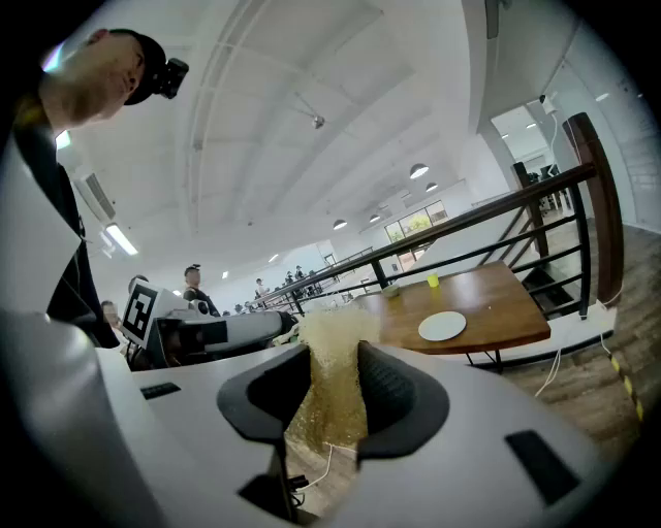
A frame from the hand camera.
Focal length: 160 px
Prompt: Which sits further from the lens, pixel (348, 408) or pixel (414, 336)?
Response: Probably pixel (414, 336).

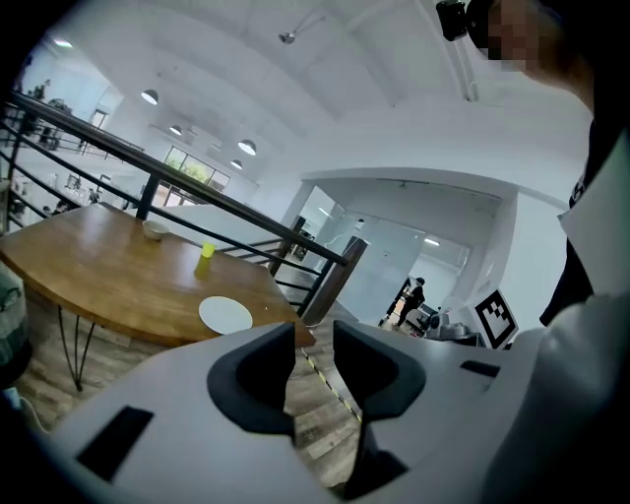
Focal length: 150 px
Prompt: Which sits further from the lens, the plate at (224, 314) or pixel (257, 242)?
Response: Probably pixel (257, 242).

